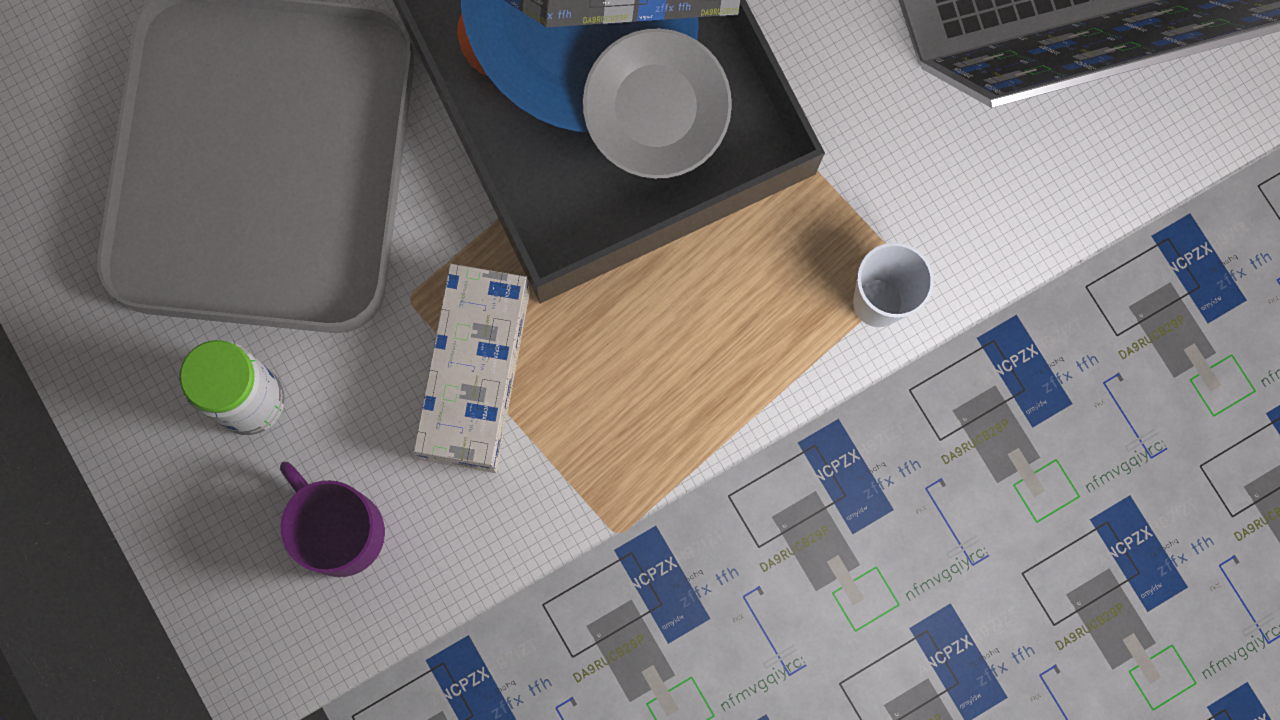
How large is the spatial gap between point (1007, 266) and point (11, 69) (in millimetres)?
998

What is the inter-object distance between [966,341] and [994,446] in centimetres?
14.5

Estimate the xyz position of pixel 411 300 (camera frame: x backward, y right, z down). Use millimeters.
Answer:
(-1680, -221, -58)

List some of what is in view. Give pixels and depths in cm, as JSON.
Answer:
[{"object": "plate", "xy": [657, 103], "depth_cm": 165.6}, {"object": "mug", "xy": [330, 526], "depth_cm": 163.8}]

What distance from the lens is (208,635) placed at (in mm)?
1623

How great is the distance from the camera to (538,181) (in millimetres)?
1700

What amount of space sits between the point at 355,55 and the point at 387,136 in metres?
0.089

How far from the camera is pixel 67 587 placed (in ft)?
4.535

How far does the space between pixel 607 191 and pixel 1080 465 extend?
2.978 ft

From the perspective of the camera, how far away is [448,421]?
1589 millimetres

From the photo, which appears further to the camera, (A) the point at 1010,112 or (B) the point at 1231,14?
(A) the point at 1010,112

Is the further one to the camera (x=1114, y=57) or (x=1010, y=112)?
(x=1010, y=112)

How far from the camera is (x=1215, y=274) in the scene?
2.344 metres

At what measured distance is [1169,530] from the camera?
2.283 m

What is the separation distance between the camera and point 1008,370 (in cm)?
231.5

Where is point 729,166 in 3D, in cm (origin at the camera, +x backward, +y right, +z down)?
(-170.7, 8.8, -19.0)

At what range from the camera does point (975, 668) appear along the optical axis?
224.8 cm
